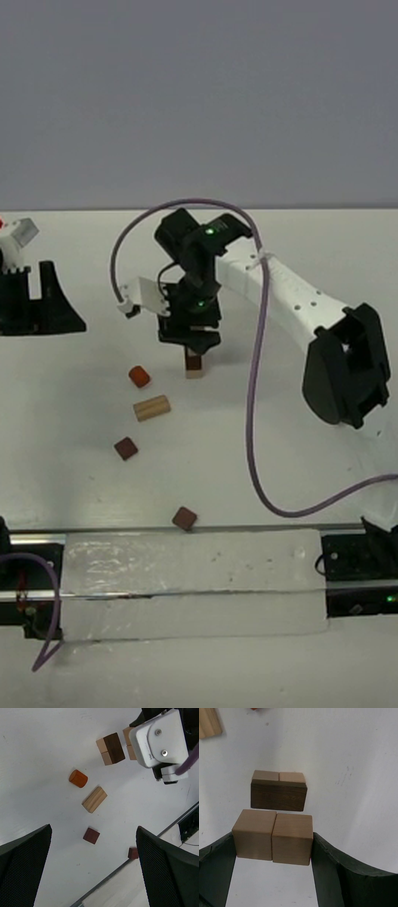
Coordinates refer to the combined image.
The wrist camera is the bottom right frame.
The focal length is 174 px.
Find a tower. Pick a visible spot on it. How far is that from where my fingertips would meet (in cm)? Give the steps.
Where the fingertips would meet: at (273, 834), depth: about 14.9 cm
Tower: at (278, 796), depth: about 18.8 cm
Ahead = object depth - fingertip depth = 18.8 - 14.9 = 3.9 cm
Right of the fingertips: about 0.4 cm
Down from the fingertips: about -3.6 cm
Distance = sqrt(ahead^2 + right^2 + down^2) = sqrt(3.9^2 + 0.4^2 + (-3.6)^2) = 5.3 cm
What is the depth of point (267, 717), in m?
0.185
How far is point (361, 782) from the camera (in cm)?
22.7
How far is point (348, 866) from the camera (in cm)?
7.5
